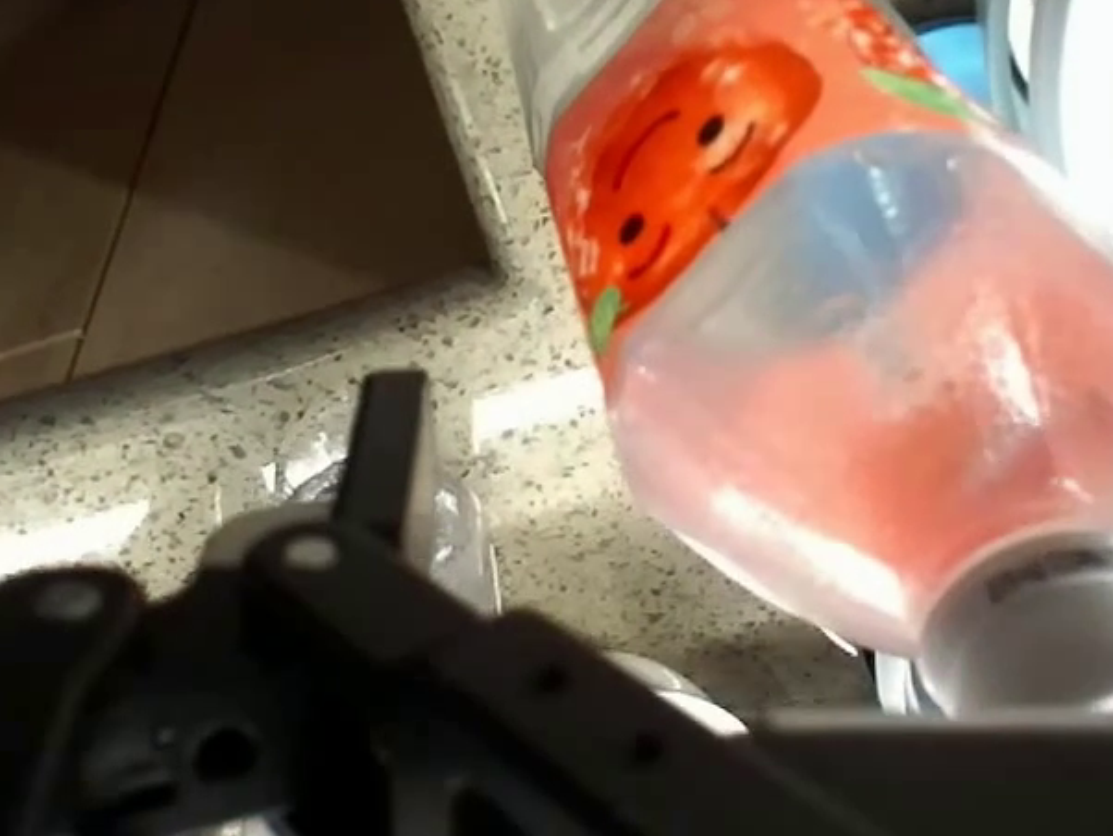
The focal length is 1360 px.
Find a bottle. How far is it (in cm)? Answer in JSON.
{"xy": [895, 354], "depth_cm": 18.8}
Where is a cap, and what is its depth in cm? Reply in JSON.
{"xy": [1060, 627], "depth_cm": 16.8}
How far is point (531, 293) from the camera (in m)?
0.47
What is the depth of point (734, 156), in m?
0.21
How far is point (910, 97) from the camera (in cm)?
20.8
